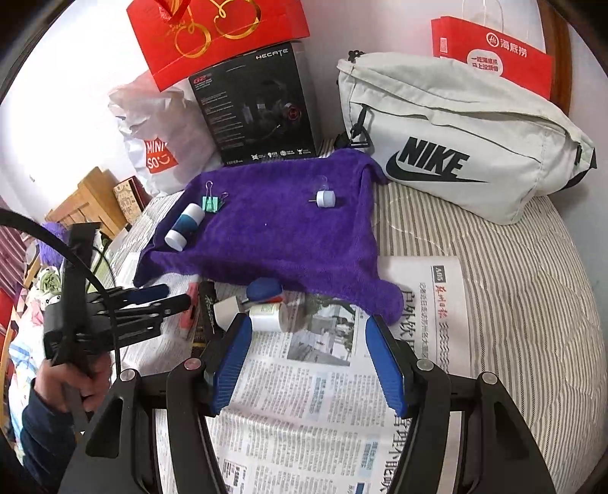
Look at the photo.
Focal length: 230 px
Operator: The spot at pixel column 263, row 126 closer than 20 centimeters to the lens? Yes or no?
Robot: no
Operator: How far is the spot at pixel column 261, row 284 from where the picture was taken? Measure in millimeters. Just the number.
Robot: 225
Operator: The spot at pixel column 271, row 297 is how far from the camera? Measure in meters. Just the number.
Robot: 0.223
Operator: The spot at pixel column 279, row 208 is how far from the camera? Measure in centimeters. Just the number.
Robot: 33.8
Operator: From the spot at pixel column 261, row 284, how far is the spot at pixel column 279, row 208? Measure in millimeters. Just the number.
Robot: 151
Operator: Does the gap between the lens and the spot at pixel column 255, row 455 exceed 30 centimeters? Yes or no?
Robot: no
